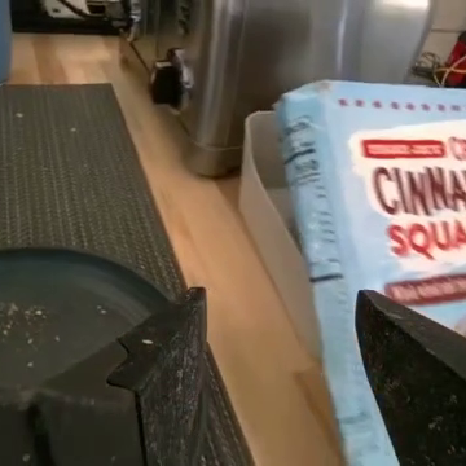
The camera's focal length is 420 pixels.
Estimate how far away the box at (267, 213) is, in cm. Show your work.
Actual size ≈ 16.0 cm
Opposite edges: (247, 118), (291, 323)
Size in pixels = √((291 − 247)² + (323 − 118)²) = 210 px
Distance = focal length × actual size / size in pixels = 420 × 16.0 / 210 = 32.0 cm
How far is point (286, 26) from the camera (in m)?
0.33
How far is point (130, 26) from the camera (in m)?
0.46
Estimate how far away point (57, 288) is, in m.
0.27
